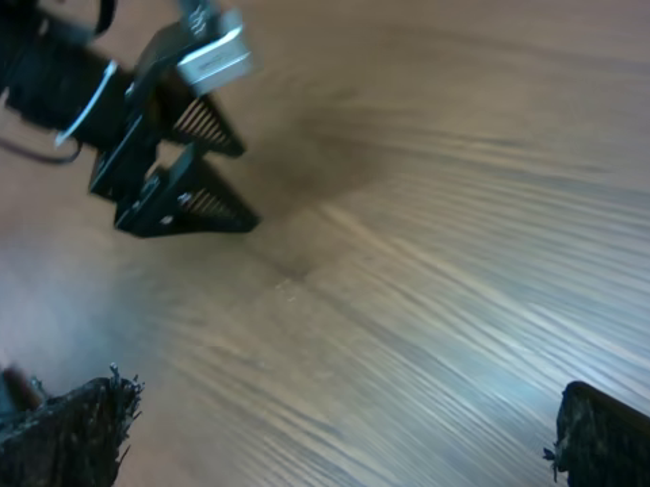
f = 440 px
Depth comparison of the point at <573, 444> and the point at <182, 115>: the farther is the point at <182, 115>.
The range offset of the point at <226, 309> beyond the point at <614, 198> is 5 inches.
distance from the point at <573, 444> to the point at <519, 326> is roughly 10 inches
For the point at <429, 210> versus the point at <519, 326>, the deeper object is the point at <429, 210>.
Seen from the camera, the point at <406, 372> lies at a depth of 14 inches.
